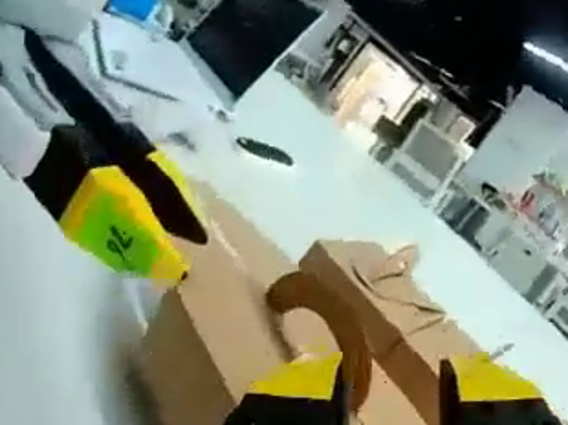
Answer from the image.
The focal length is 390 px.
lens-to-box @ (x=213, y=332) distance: 0.155 metres
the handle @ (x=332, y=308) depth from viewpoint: 0.159 metres
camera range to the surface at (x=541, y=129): 3.970 metres
